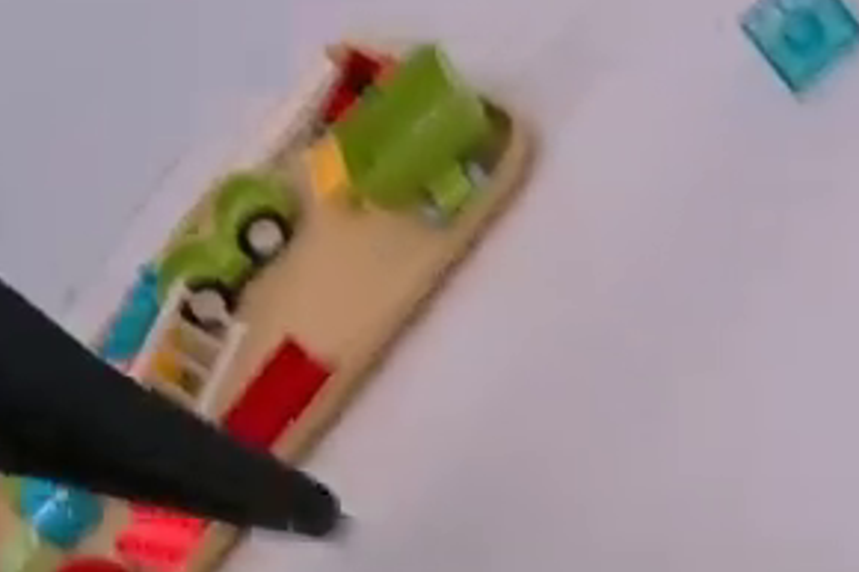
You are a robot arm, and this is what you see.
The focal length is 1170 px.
how long the green car near (244,229) is? Report lengths in centimetres. 8.4 cm end to end.
What is the distance between the green car near (244,229) and the wooden tray near (356,277), measured point to point? Report lengths in centimetres. My estimate is 10.3 cm.
